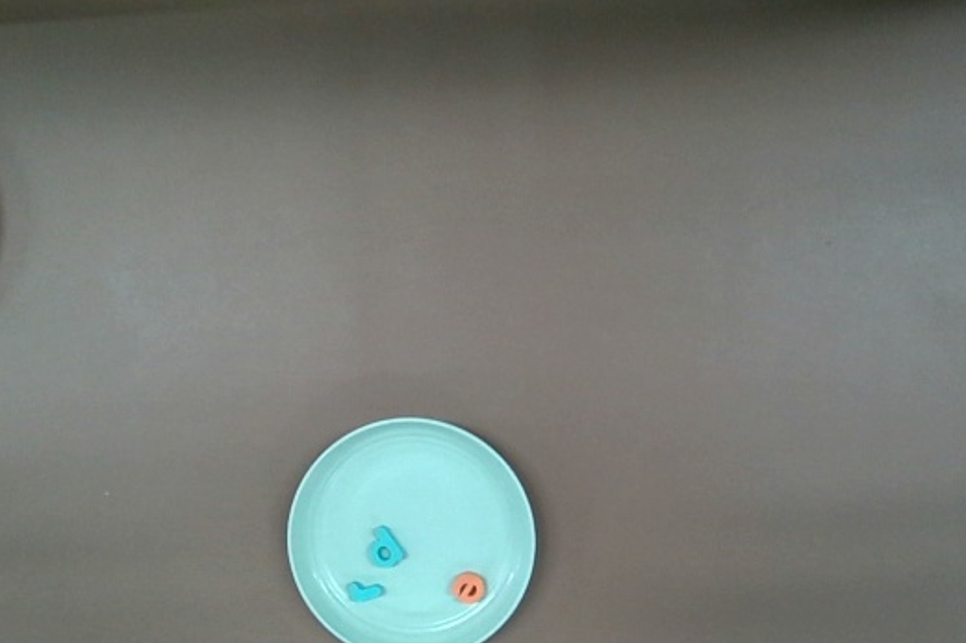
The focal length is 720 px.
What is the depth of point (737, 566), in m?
0.58
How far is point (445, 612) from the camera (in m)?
0.59
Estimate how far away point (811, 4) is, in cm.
54.8
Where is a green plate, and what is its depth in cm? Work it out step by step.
Position in the image: (423, 479)
Endpoints: (288, 541), (534, 541)
Size in pixels = 534 - 288 = 246 px
Real size ~ 19.9 cm
Distance = focal length * real size / size in pixels = 720 * 19.9 / 246 = 58.2 cm
